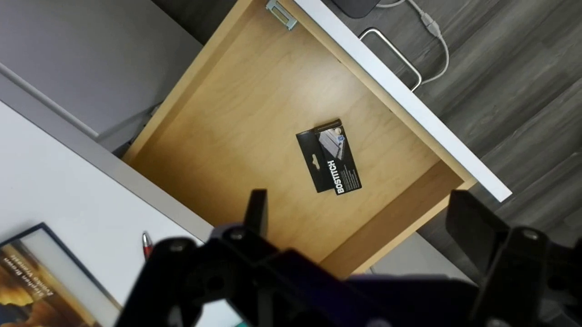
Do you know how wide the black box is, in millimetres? 75
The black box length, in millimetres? 115
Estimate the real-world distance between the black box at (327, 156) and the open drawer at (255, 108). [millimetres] 132
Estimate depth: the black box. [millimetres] 509
